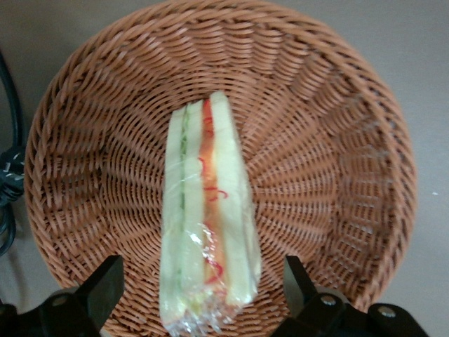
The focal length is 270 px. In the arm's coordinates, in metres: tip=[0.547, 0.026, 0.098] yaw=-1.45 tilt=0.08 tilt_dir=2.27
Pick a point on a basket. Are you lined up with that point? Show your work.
Basket: at (337, 140)
Spot straight below the gripper: (206, 259)
Gap right in the picture: about 0.098 m
Gap up in the picture: about 0.063 m
Picture right, in the arm's axes = (cos(yaw), sin(yaw)) = (cos(-1.45), sin(-1.45)) = (0.121, -0.993)
Picture up, in the arm's axes = (-sin(yaw), cos(yaw)) = (0.993, 0.121)
Move = gap right * picture right + gap up * picture up = 0.098 * (0.121, -0.993) + 0.063 * (0.993, 0.121) = (0.074, -0.090) m
Goal = tip + move = (0.547, 0.026) + (0.074, -0.090) = (0.621, -0.064) m
Distance to move = sqrt(0.074^2 + (-0.090)^2) = 0.117 m
Lined up (within 0.02 m)? 0.117 >= 0.02, so no
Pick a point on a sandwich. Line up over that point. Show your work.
Sandwich: at (207, 225)
Spot straight below the gripper: (206, 259)
Gap right in the picture: about 0.002 m
Gap up in the picture: about 0.025 m
Picture right, in the arm's axes = (cos(yaw), sin(yaw)) = (cos(-1.45), sin(-1.45)) = (0.121, -0.993)
Picture up, in the arm's axes = (-sin(yaw), cos(yaw)) = (0.993, 0.121)
Move = gap right * picture right + gap up * picture up = 0.002 * (0.121, -0.993) + 0.025 * (0.993, 0.121) = (0.025, 0.001) m
Goal = tip + move = (0.547, 0.026) + (0.025, 0.001) = (0.572, 0.027) m
Distance to move = sqrt(0.025^2 + 0.001^2) = 0.025 m
Already lined up (within 0.02 m)? 0.025 >= 0.02, so no
